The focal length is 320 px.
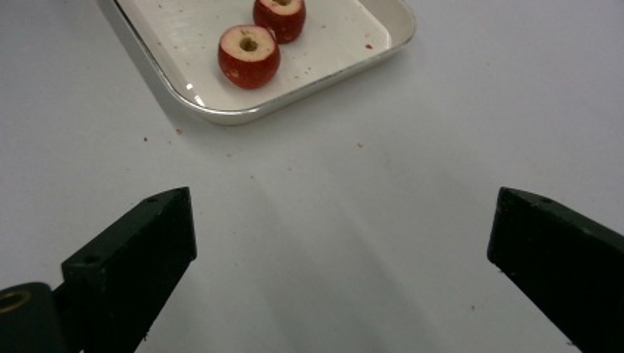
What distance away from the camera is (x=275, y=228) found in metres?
0.140

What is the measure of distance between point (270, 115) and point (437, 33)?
140 mm

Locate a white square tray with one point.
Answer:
(352, 56)

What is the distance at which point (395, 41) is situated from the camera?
0.656 feet

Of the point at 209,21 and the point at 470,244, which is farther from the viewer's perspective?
the point at 209,21

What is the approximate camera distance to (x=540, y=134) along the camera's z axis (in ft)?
0.644

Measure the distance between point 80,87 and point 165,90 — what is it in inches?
1.52

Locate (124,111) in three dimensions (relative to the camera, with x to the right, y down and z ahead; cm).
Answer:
(-8.9, -3.1, 15.1)

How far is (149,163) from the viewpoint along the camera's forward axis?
0.142m

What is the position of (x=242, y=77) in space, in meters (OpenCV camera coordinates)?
(-0.034, -0.048, 0.155)

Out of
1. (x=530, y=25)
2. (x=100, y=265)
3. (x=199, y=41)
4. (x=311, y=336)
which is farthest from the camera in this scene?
(x=530, y=25)

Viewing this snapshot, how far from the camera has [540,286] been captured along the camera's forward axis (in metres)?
0.074

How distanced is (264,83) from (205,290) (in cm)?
10.1

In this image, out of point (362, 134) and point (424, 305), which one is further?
point (362, 134)

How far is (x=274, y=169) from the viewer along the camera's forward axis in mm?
152

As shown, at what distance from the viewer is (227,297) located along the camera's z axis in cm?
12.4

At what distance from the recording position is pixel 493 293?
14.5 centimetres
